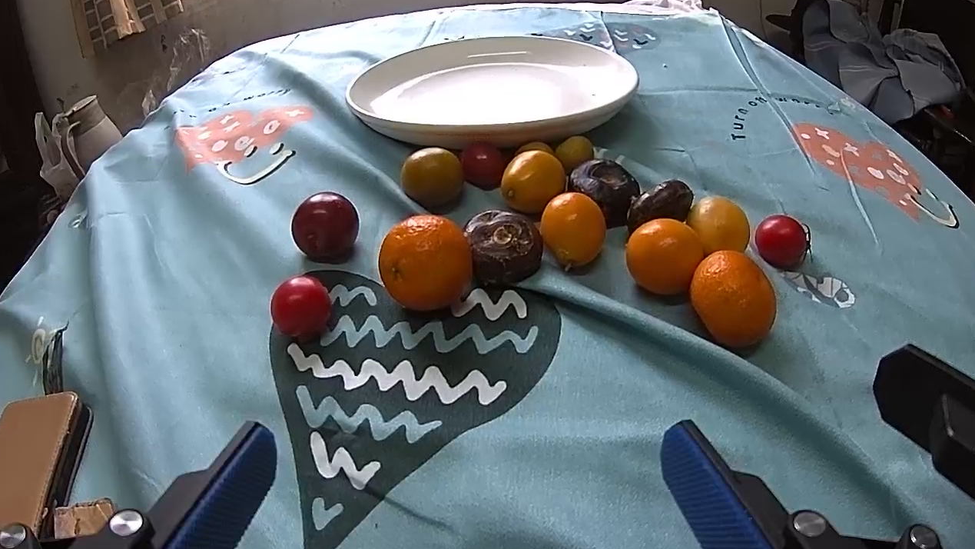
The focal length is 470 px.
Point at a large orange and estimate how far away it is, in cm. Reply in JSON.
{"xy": [426, 254], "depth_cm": 21.3}
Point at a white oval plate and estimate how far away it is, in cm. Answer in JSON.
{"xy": [503, 90], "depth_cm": 41.6}
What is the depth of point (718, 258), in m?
0.191
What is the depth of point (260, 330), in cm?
23.3
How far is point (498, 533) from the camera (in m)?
0.144
